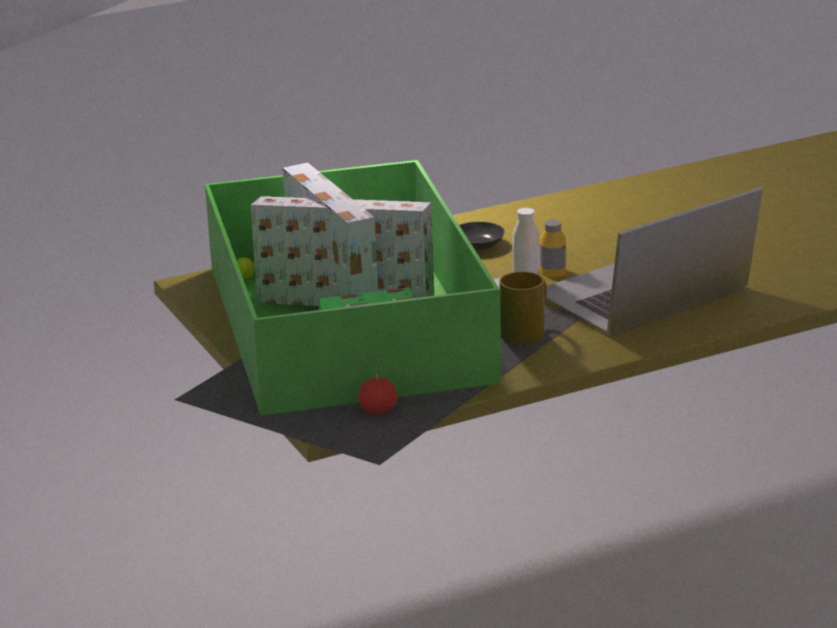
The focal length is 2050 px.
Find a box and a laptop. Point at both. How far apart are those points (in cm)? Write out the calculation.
Box: at (309, 249), depth ≈ 359.6 cm
Laptop: at (666, 266), depth ≈ 351.5 cm
Difference across the image ≈ 61.7 cm
Depth difference = 359.6 − 351.5 = 8.1 cm
Total distance = √(difference across the image² + depth difference²) = √(61.7² + 8.1²) = 62.2 cm
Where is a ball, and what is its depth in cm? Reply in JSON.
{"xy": [246, 267], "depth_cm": 374.8}
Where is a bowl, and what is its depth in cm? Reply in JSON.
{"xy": [482, 234], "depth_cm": 391.8}
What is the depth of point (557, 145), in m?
6.39
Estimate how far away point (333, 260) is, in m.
3.59
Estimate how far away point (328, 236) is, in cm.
357.9
